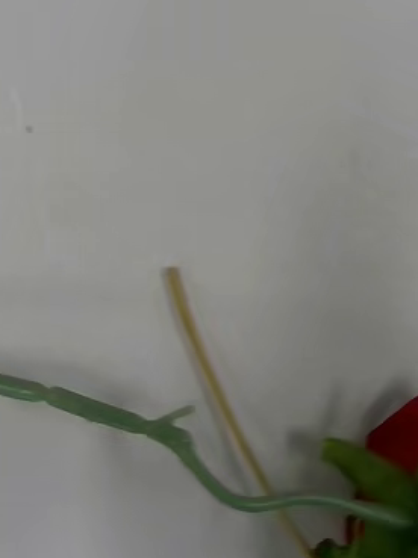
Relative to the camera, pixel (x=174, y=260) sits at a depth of 18.9 cm.
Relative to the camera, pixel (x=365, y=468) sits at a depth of 19.7 cm.
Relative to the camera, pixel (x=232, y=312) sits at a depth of 19.7 cm.
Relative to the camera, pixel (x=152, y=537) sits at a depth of 21.0 cm.
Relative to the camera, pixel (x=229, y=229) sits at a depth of 19.0 cm.
